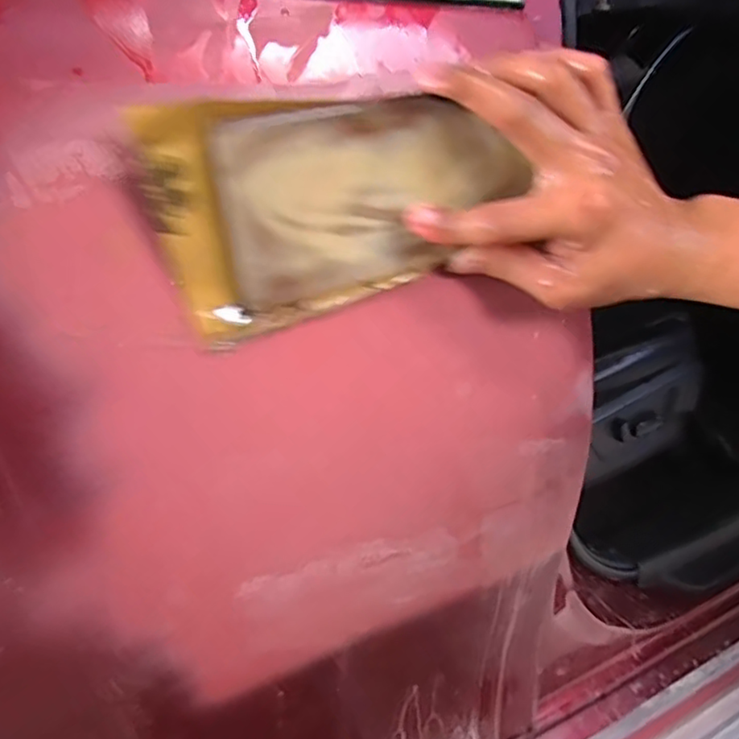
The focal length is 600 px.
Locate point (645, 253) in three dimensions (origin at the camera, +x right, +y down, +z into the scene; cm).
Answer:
(13.9, -5.9, 30.4)

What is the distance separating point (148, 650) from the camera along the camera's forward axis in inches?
12.96

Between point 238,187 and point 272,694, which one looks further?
point 272,694

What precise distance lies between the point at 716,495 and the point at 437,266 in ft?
2.99

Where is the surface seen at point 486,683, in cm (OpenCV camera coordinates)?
(10.1, 27.1, 52.0)

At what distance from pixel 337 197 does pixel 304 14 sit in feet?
0.32

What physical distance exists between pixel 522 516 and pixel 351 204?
0.891 feet

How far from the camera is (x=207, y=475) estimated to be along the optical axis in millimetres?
320

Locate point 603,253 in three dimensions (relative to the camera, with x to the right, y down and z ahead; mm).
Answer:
(118, -59, 303)

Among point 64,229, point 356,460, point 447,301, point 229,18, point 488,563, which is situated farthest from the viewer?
point 488,563

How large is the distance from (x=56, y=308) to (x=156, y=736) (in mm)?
262

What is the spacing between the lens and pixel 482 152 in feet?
1.04

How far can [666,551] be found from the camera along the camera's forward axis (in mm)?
922

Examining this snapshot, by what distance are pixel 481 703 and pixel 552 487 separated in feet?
0.73

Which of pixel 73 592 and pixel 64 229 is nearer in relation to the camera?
pixel 64 229

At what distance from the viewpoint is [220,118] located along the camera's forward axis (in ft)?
0.83

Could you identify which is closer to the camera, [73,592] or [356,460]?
[73,592]

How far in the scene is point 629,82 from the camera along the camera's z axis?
1.46 meters

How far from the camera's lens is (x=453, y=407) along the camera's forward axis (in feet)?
1.23

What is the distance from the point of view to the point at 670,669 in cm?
80.7

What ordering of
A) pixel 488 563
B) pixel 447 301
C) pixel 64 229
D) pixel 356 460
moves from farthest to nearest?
pixel 488 563, pixel 356 460, pixel 447 301, pixel 64 229

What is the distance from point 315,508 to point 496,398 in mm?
133

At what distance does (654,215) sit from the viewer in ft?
1.00
